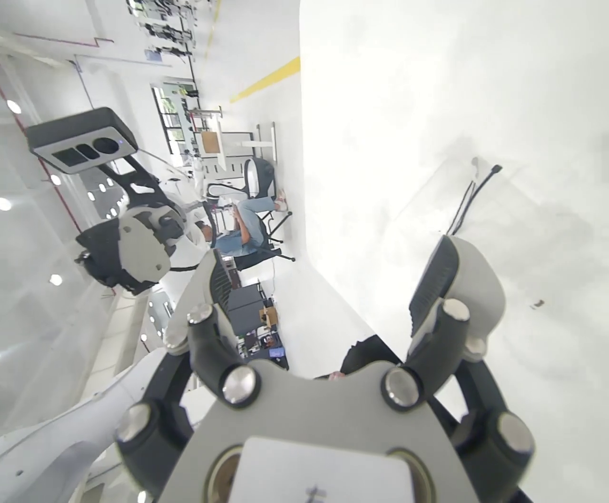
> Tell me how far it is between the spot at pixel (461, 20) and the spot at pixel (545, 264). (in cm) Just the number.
22.0
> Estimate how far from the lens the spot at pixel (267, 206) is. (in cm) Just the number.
265.2
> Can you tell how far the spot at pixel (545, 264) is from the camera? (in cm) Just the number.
16.7
